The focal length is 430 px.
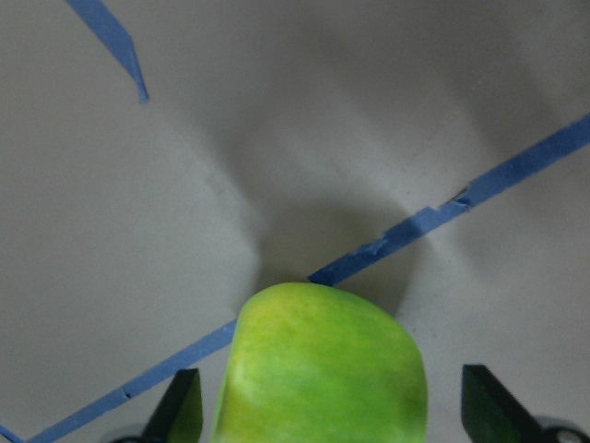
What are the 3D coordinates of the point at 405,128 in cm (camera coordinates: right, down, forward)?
(3.8, -3.2, 14.9)

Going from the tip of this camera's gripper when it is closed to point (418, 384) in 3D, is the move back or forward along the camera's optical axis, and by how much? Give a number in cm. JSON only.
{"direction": "back", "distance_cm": 2.2}

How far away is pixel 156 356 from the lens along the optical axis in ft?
0.72

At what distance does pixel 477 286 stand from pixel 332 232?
63mm

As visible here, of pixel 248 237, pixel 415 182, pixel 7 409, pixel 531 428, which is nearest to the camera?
pixel 531 428

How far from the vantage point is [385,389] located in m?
0.13

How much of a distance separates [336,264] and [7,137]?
14.2 cm

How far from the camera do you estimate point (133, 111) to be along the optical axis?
0.521 feet

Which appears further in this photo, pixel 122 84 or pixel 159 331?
pixel 159 331

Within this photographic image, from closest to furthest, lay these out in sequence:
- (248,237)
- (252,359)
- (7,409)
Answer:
(252,359) → (248,237) → (7,409)

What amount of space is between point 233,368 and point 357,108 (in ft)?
0.32

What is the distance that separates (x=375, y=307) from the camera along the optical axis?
6.15 inches

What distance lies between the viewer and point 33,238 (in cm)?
19.3

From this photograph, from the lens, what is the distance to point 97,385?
9.27 inches

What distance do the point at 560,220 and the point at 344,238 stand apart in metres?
0.08

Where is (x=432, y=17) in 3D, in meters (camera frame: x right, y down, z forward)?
(0.042, -0.063, 0.132)

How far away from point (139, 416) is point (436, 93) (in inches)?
9.00

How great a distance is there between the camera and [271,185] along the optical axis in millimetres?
165

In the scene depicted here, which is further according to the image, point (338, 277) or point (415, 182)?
point (338, 277)

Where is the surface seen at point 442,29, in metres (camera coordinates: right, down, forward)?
(0.045, -0.060, 0.133)

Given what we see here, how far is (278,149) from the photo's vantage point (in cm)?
15.8

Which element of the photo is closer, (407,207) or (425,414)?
(425,414)

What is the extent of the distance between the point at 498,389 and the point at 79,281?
17.9 cm

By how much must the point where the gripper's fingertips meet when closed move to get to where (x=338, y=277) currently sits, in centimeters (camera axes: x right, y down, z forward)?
(0.6, -3.4, 2.1)

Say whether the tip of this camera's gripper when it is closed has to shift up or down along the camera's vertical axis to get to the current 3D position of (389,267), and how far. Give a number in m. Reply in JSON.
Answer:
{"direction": "up", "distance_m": 0.039}

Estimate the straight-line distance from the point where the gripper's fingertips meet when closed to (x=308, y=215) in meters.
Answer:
0.06

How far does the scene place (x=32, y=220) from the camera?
18.8 cm
